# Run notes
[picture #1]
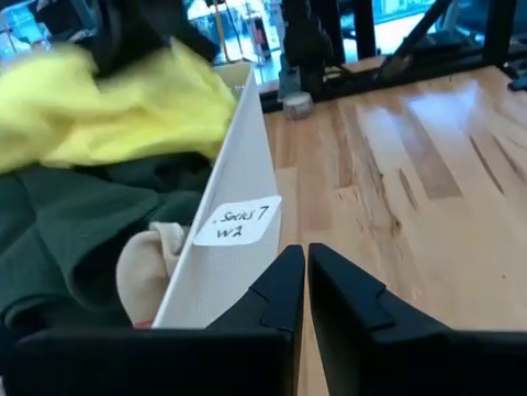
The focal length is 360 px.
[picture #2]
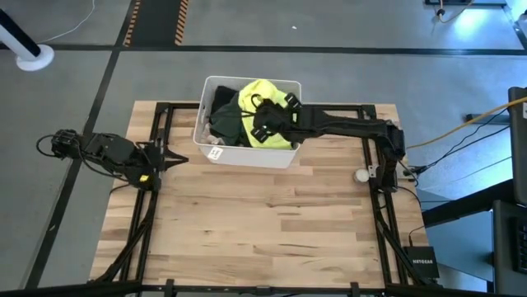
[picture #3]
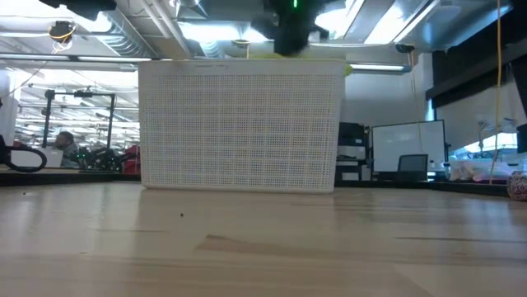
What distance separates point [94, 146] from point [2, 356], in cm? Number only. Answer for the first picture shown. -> 17.0
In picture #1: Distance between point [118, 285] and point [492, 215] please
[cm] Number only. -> 43.1
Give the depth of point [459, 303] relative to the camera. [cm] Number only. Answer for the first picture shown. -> 35.8
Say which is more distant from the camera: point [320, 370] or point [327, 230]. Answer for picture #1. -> point [327, 230]
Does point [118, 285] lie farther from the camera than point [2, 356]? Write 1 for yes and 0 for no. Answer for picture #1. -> 0
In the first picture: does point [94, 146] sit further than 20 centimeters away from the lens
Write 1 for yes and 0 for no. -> 1
